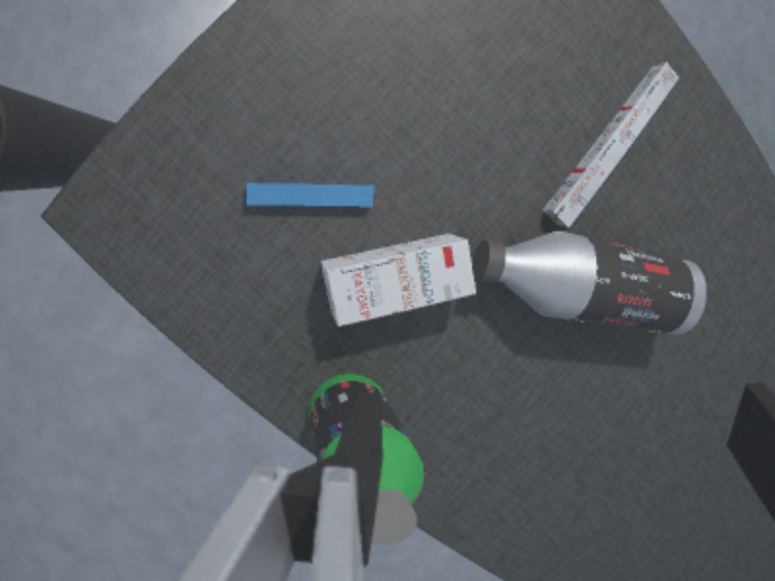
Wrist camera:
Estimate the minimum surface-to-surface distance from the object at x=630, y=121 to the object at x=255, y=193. ~0.142 meters
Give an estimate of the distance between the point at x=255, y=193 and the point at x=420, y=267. ~0.127 meters
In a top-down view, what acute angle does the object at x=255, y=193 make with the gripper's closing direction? ~2°
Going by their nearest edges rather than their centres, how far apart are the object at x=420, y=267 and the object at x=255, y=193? ~0.033 meters
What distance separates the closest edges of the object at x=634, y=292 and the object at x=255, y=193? ~0.083 meters
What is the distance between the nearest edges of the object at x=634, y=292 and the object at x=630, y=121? ~0.007 meters
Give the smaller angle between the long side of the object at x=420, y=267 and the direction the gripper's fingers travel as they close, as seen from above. ~11°
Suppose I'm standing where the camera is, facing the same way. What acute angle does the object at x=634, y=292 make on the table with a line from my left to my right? ~12°
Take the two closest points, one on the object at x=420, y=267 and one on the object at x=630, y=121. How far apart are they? ~0.083 meters
